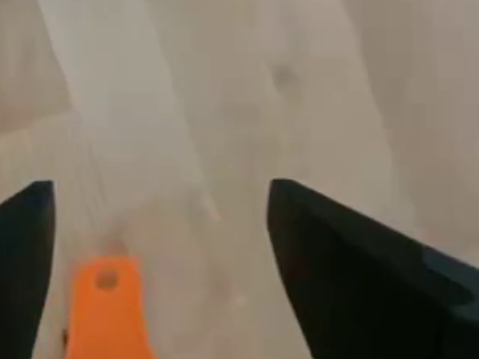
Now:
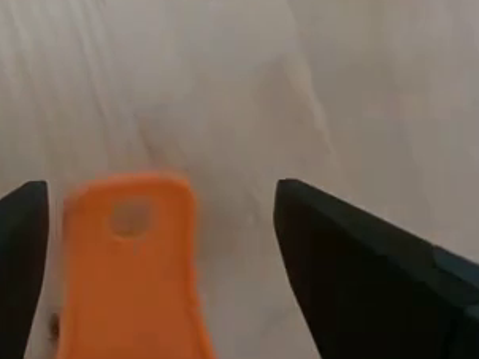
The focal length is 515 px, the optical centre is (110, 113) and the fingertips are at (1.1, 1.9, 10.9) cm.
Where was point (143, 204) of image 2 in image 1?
[114, 273]
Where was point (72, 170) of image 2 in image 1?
[74, 253]
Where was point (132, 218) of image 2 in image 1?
[107, 280]
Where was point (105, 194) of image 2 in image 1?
[92, 268]
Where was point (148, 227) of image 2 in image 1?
[117, 287]
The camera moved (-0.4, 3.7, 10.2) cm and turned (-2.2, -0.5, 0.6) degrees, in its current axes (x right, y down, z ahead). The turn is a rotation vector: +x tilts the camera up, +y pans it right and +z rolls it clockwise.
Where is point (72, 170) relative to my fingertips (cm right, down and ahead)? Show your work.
In image 1: (74, 253)
Lens distortion: small
Without the rotation = (74, 253) rotated by (2.2, 0.5, -0.6) degrees = (80, 232)
Shift in y = 232 - 170 = 62 px
Pixels from centre = 232 - 113 = 119 px
Depth = (focal length · move down - pixels from centre · move ahead) / shift = (515 · 3.7 - 119 · 10.2) / 62 = (1905.5 - 1213.8) / 62 = 691.7 / 62 = 11.2 cm
Right of the camera = (x - centre x) · depth / focal length = (72 - 110) · 11.2 / 515 = -0.8 cm
Down from the camera = (y - centre y) · depth / focal length = (170 - 113) · 11.2 / 515 = 1.2 cm
From the fingertips = (right, down, depth) - fingertips = (-0.8, 1.2, 11.2) - (1.1, 1.9, 10.9) = (-1.9, -0.7, 0.3) cm
Is that point where the fingertips would close? maybe
